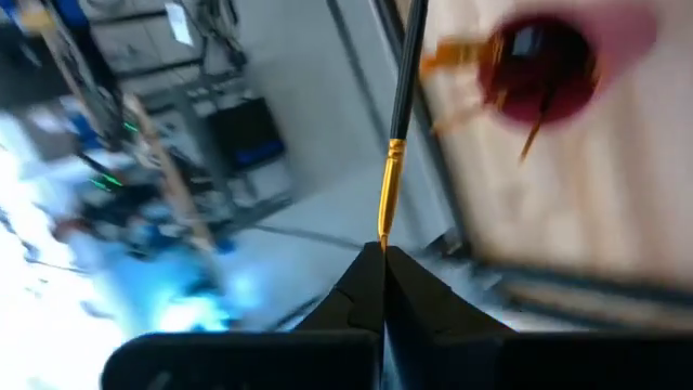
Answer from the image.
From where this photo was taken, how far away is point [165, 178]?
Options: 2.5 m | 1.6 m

2.5 m

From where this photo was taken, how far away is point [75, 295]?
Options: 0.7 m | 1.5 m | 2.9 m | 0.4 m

2.9 m

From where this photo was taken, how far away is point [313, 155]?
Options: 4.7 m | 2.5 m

2.5 m

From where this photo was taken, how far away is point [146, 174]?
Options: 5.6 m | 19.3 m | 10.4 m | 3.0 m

3.0 m

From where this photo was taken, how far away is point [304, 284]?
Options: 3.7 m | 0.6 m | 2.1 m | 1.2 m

3.7 m

